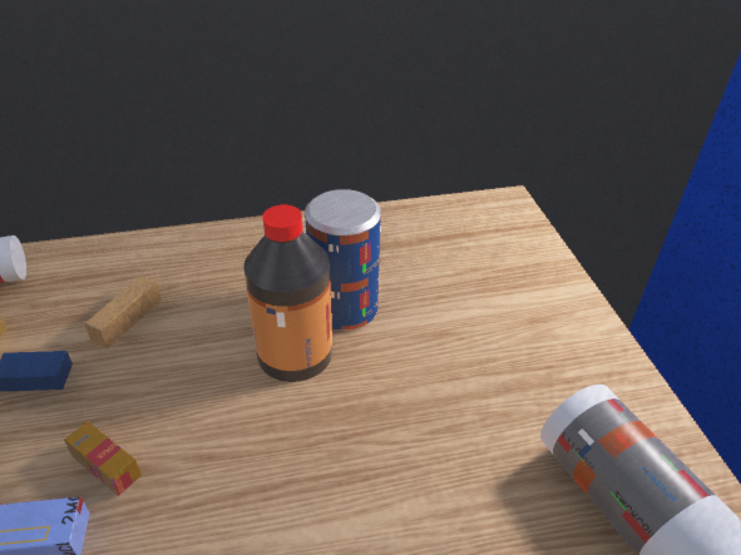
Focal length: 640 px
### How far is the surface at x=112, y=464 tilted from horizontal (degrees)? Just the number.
0

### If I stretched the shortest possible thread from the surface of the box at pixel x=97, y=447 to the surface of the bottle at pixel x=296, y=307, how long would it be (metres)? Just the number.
0.134

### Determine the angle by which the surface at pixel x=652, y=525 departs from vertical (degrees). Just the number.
35

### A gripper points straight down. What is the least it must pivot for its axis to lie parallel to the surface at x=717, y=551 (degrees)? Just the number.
55

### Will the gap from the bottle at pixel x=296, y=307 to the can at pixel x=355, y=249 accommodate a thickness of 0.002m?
yes

